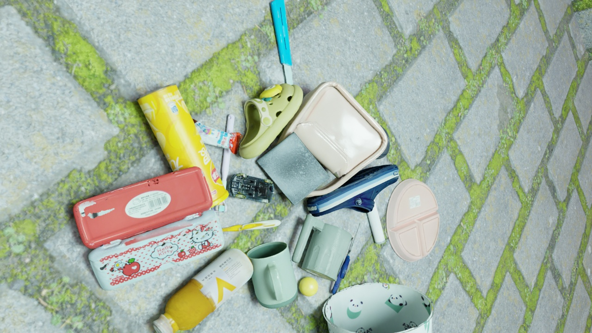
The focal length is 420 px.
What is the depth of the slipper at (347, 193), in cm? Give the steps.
Edge pixels: (311, 215), (398, 170)
Real size across the view ~ 22.0 cm
Apparent size = sqrt((398 - 311)**2 + (215 - 170)**2) = 98 px
Depth = focal length * real size / apparent size = 420 * 22.0 / 98 = 94.3 cm
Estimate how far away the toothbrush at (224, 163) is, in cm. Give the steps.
Edge pixels: (229, 114), (219, 212)
Real size across the view ~ 18.5 cm
Apparent size = sqrt((229 - 219)**2 + (212 - 114)**2) = 99 px
Depth = focal length * real size / apparent size = 420 * 18.5 / 99 = 78.5 cm
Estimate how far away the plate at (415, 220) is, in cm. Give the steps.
Edge pixels: (412, 178), (412, 261)
Real size across the view ~ 22.8 cm
Apparent size = 261 - 178 = 83 px
Depth = focal length * real size / apparent size = 420 * 22.8 / 83 = 115.4 cm
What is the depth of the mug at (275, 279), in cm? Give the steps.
Edge pixels: (265, 243), (280, 307)
Real size across the view ~ 12.5 cm
Apparent size = sqrt((280 - 265)**2 + (307 - 243)**2) = 66 px
Depth = focal length * real size / apparent size = 420 * 12.5 / 66 = 79.5 cm
